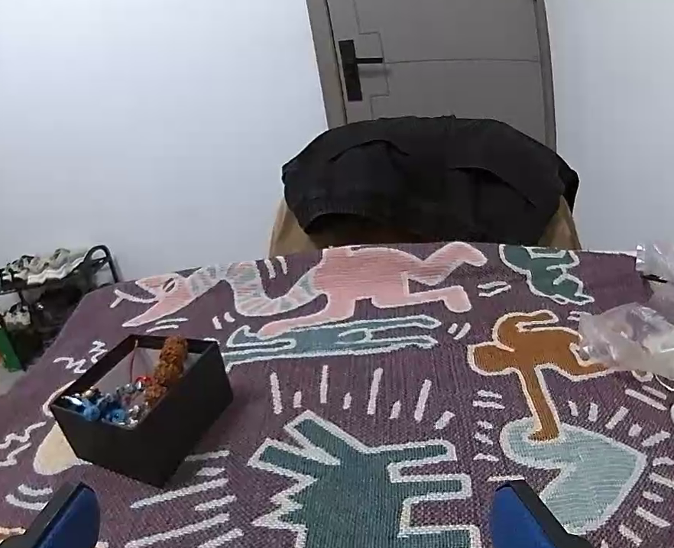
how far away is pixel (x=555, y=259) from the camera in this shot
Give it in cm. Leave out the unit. 55.2
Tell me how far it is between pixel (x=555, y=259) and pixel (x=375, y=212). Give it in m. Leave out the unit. 0.303
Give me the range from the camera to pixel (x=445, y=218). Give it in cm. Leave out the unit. 74.2
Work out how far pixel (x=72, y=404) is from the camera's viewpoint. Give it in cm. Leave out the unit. 33.0
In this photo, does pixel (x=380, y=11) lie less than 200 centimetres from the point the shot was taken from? Yes
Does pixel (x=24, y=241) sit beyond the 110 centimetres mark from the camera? Yes
